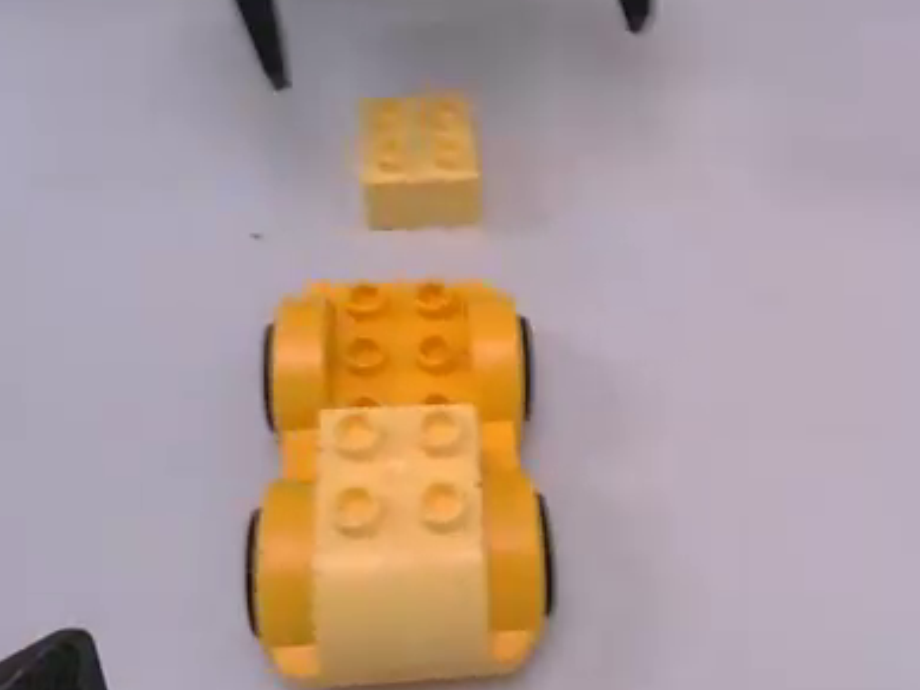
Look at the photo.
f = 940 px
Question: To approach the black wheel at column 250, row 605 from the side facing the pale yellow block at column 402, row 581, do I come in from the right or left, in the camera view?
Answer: right

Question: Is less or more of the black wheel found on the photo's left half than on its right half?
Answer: more

